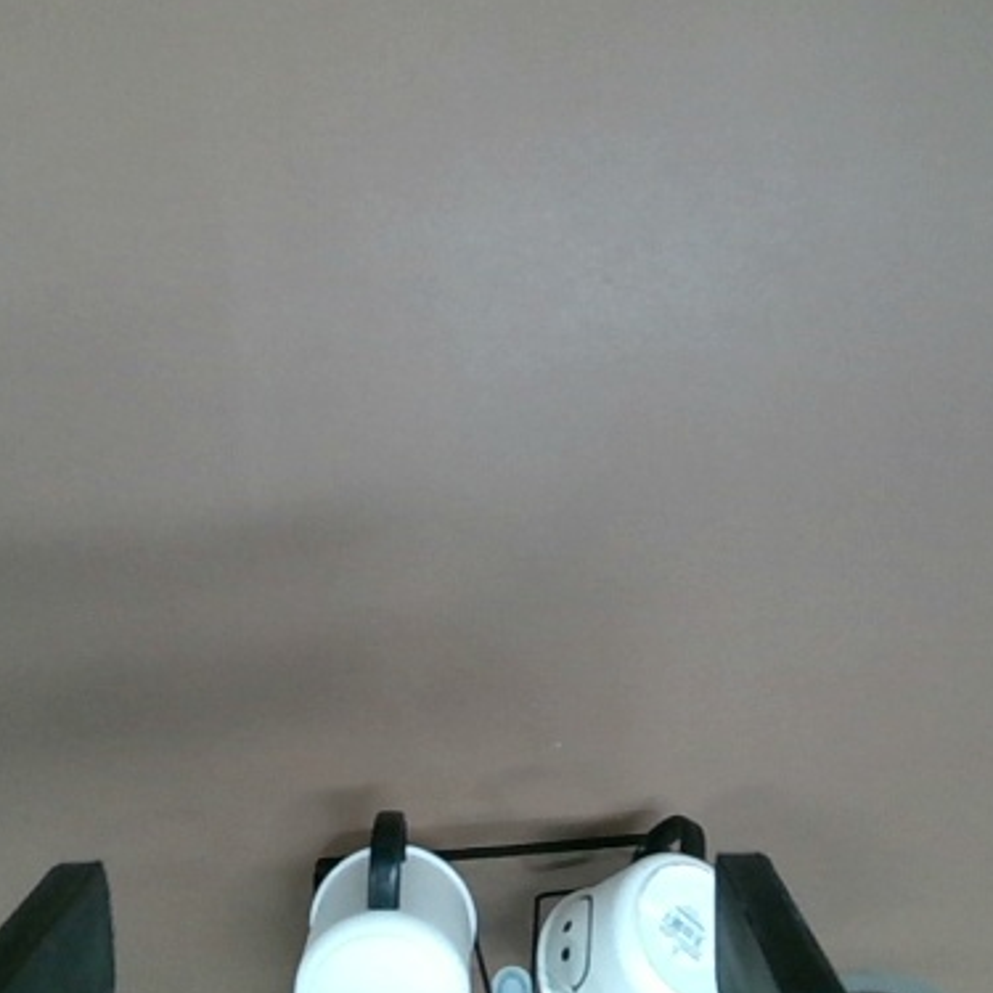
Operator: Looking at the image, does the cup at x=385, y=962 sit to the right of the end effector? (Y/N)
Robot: N.
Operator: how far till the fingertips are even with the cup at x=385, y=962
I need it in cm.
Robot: About 32.1 cm.
